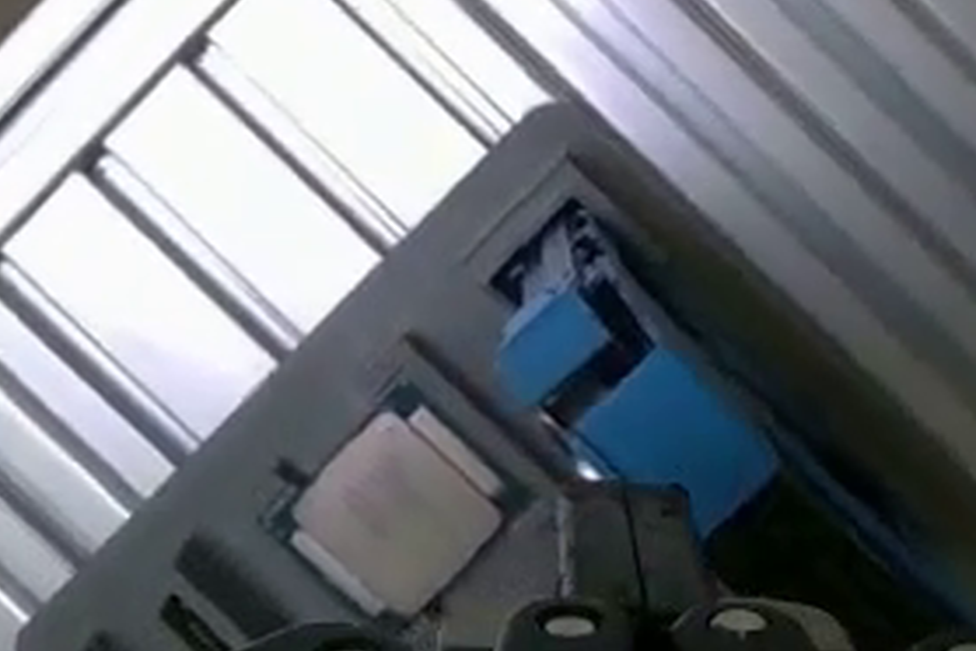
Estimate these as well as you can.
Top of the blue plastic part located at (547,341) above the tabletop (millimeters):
163
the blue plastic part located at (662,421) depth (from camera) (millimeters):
206
